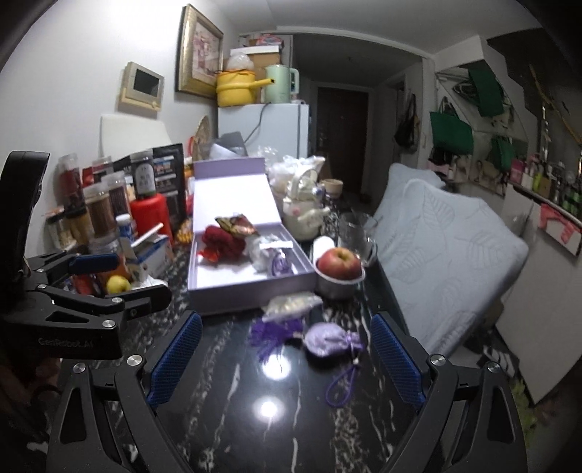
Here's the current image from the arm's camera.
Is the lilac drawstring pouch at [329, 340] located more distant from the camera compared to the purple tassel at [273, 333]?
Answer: No
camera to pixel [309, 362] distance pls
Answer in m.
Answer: Maybe 0.29 metres.
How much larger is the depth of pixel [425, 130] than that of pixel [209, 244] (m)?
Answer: 1.03 metres, approximately.
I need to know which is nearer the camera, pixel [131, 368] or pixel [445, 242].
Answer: Pixel [131, 368].
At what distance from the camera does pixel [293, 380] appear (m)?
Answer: Pixel [293, 380] sits about 0.26 metres away.
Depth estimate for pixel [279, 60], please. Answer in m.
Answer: Pixel [279, 60] sits about 1.03 metres away.
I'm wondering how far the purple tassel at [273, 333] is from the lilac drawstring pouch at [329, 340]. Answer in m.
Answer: Around 0.09 metres.
